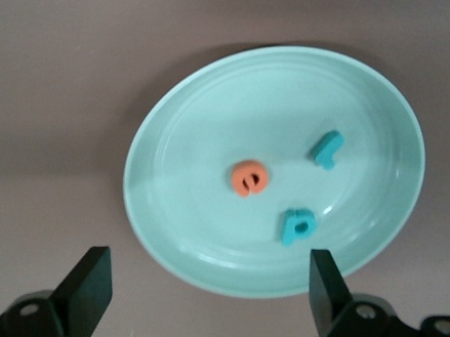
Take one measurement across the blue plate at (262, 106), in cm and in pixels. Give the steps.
Actual size ≈ 19.5 cm
Opposite edges: (134, 229), (412, 112)
Size in the image = √((412 - 134)² + (229 - 112)²) = 302 px
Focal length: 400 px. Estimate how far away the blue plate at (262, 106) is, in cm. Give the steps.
Depth = focal length · actual size / size in the image = 400 · 19.5 / 302 = 25.8 cm
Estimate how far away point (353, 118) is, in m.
0.266
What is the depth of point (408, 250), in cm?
33.3
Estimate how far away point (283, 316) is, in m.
0.358
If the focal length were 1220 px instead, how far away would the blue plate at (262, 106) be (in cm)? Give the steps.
Depth = focal length · actual size / size in the image = 1220 · 19.5 / 302 = 78.8 cm
